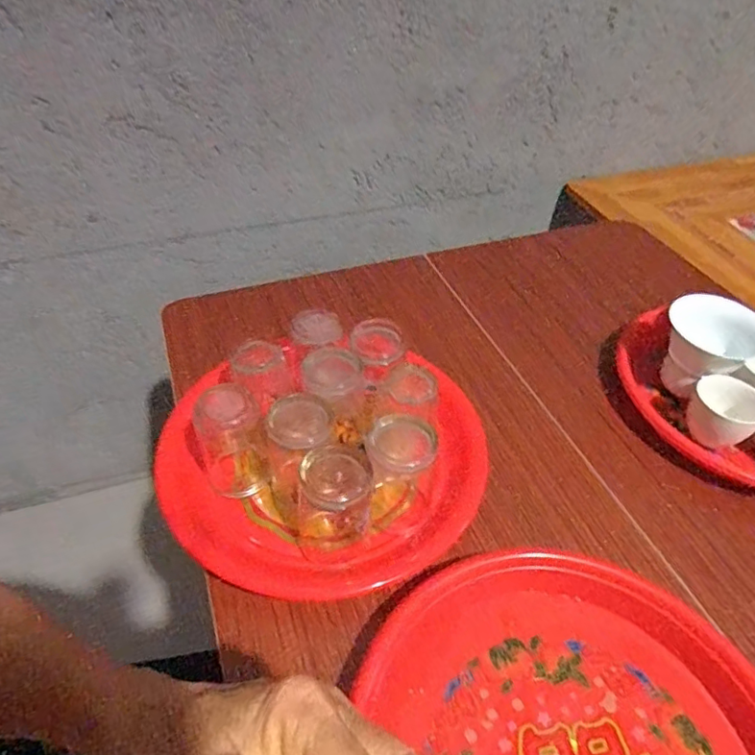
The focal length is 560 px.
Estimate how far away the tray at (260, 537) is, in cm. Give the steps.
Edges: (153, 472), (489, 472)
Actual size ≈ 25.9 cm
Apparent size = 489 - 153 = 336 px
Distance = focal length * actual size / apparent size = 560 * 25.9 / 336 = 43.2 cm
